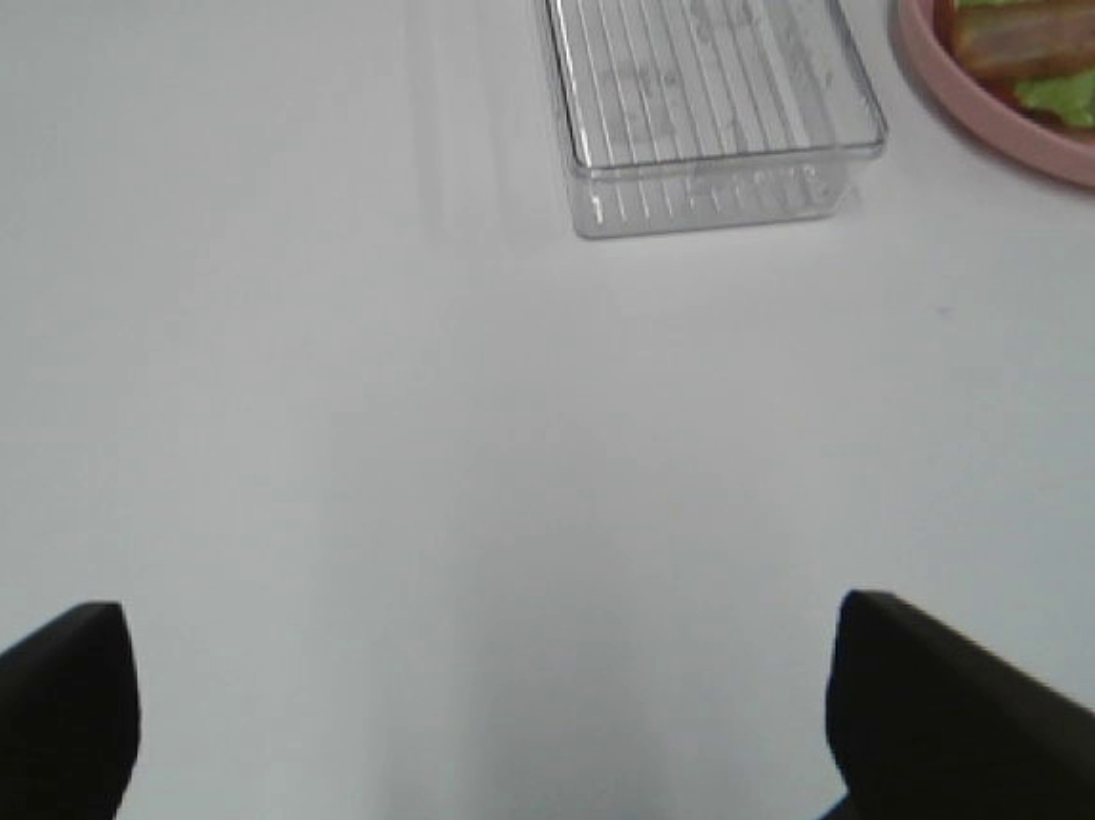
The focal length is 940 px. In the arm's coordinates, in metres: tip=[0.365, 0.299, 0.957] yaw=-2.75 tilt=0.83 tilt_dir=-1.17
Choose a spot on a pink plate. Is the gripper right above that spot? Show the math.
Pink plate: pixel (994, 123)
Where the gripper would land: (470, 806)
Error right in the picture ~ 0.237 m
Error up in the picture ~ 0.293 m
Picture right, in the arm's axes = (cos(yaw), sin(yaw)) = (cos(-2.75), sin(-2.75)) = (-0.924, -0.382)
Picture up, in the arm's axes = (-sin(yaw), cos(yaw)) = (0.382, -0.924)
Move = error right * picture right + error up * picture up = 0.237 * (-0.924, -0.382) + 0.293 * (0.382, -0.924) = (-0.107, -0.361) m
New position = tip + move = (0.365, 0.299) + (-0.107, -0.361) = (0.258, -0.062) m
Length of the move = sqrt((-0.107)**2 + (-0.361)**2) = 0.377 m
Lined up (within 0.02 m)? 0.377 >= 0.02, so no
